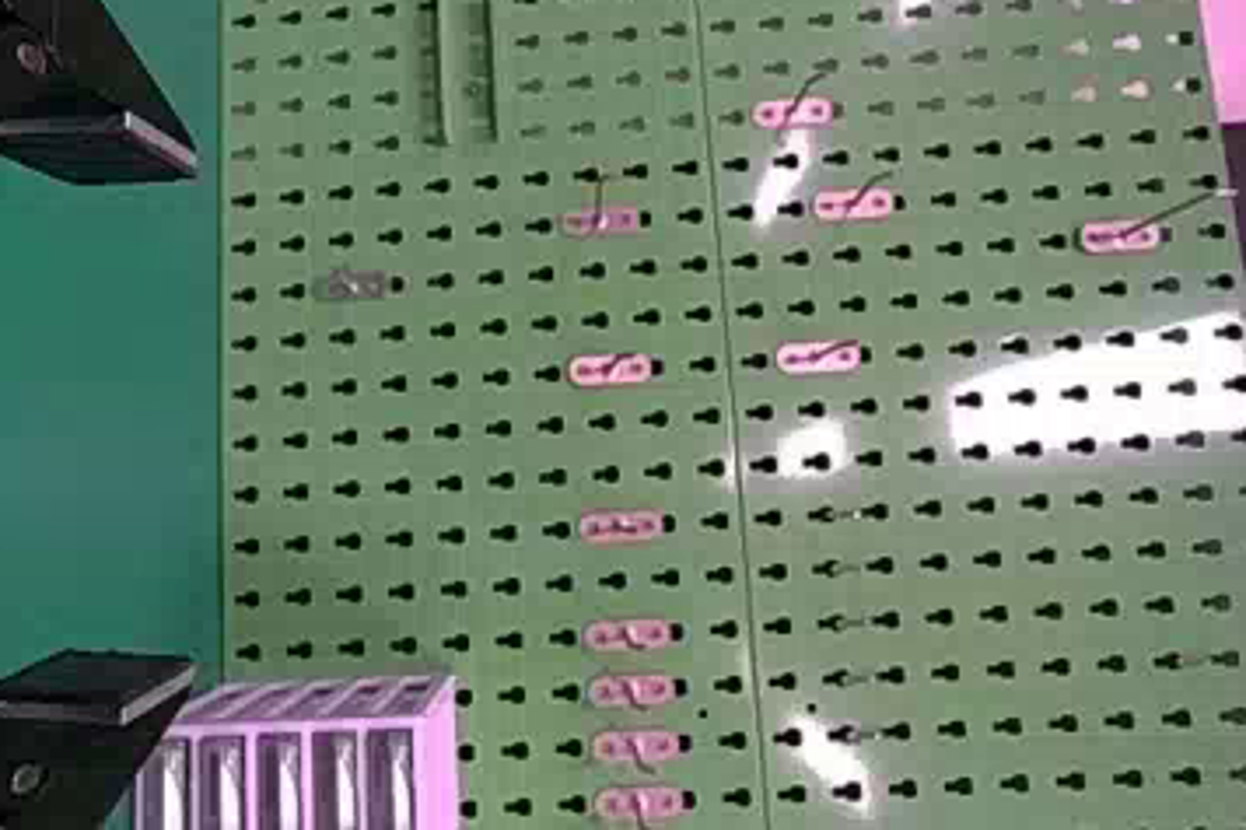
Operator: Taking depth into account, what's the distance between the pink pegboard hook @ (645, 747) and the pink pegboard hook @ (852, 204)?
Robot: 549 millimetres
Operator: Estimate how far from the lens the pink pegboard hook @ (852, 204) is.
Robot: 731 millimetres
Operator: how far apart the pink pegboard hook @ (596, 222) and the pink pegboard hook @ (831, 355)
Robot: 259 millimetres
